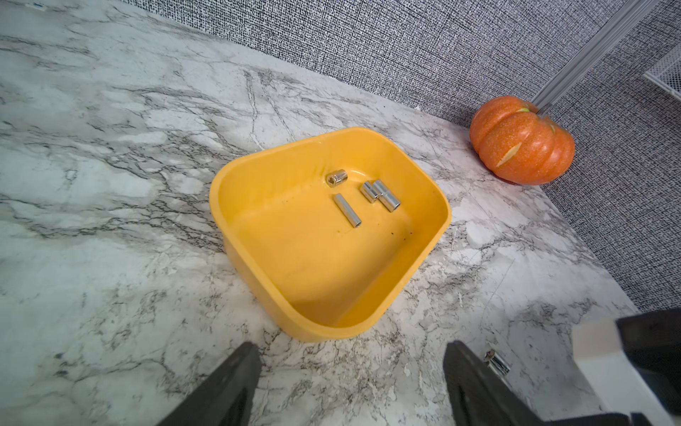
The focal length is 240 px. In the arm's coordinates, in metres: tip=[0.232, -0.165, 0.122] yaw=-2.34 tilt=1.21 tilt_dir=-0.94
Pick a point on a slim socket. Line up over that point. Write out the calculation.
Slim socket: pixel (341, 203)
Spot straight below the gripper: (285, 387)
Gap right in the image ≈ 0.035 m
Gap up in the image ≈ 0.171 m
Image right, in the arm's axes = (cos(yaw), sin(yaw)) = (cos(-2.34), sin(-2.34)) = (-0.696, -0.718)
Image up, in the arm's axes = (-sin(yaw), cos(yaw)) = (0.718, -0.696)
Move = gap right × image right + gap up × image up = 0.035 × (-0.696, -0.718) + 0.171 × (0.718, -0.696) = (0.098, -0.144) m
New position = tip + move = (0.232, -0.165) + (0.098, -0.144) = (0.330, -0.309) m
Distance to move = √(0.098² + (-0.144)²) = 0.174 m
Lined up already (within 0.02 m)? 0.174 ≥ 0.02, so no
